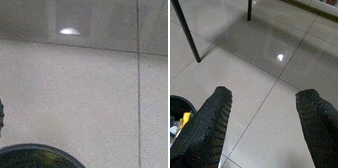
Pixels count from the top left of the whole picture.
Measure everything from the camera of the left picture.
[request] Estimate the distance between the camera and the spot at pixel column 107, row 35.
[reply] 1012 mm
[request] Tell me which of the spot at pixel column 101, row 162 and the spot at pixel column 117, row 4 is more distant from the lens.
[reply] the spot at pixel column 117, row 4
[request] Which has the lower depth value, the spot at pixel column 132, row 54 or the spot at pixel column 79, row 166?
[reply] the spot at pixel column 79, row 166
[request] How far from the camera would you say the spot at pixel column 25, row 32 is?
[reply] 994 mm
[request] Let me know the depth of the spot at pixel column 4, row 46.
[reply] 956 mm
